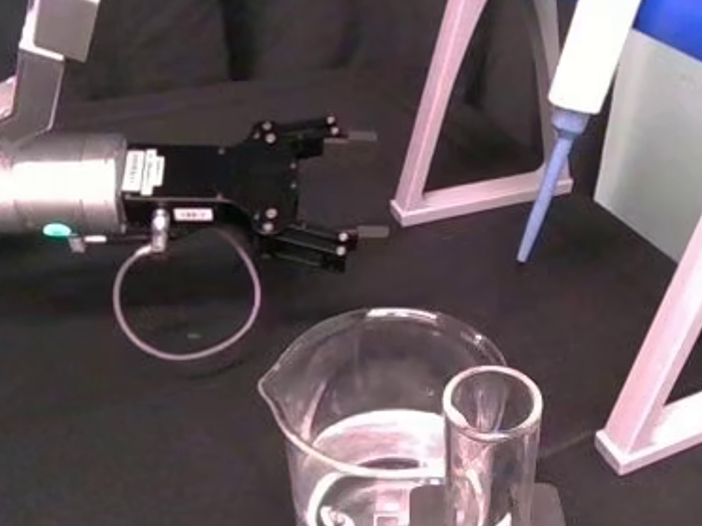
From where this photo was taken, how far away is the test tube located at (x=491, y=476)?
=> It's about 131 millimeters away.
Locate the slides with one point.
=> I don't see any slides in this image.
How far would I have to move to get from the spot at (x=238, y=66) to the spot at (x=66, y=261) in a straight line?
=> Best guess: 368 millimeters.
